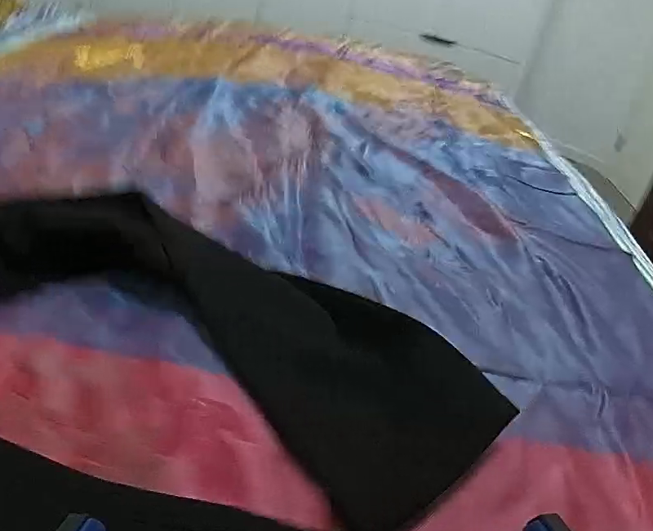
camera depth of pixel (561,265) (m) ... 0.483
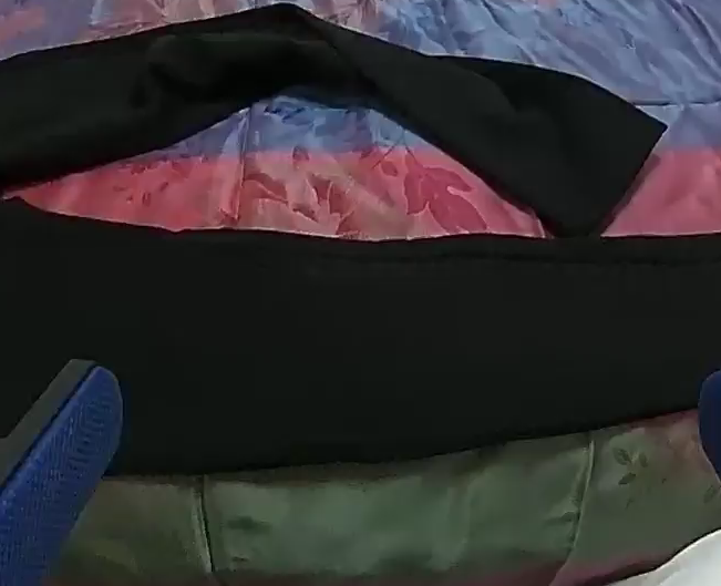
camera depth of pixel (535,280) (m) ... 0.411
